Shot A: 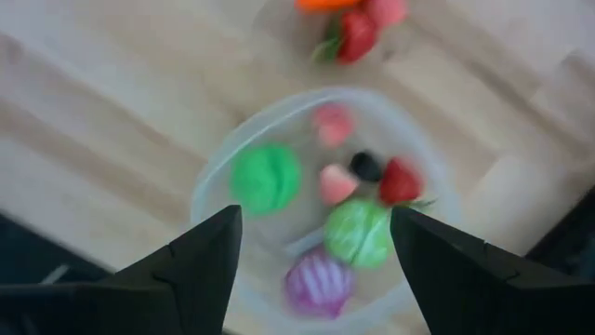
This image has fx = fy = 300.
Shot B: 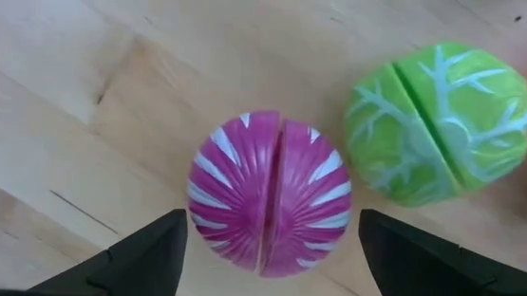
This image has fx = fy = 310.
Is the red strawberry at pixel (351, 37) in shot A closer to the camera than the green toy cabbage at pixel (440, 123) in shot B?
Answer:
No
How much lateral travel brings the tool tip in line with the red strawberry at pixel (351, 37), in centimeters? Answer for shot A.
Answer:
2.4 right
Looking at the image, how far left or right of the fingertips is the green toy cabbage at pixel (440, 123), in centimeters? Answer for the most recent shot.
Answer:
3.9 right
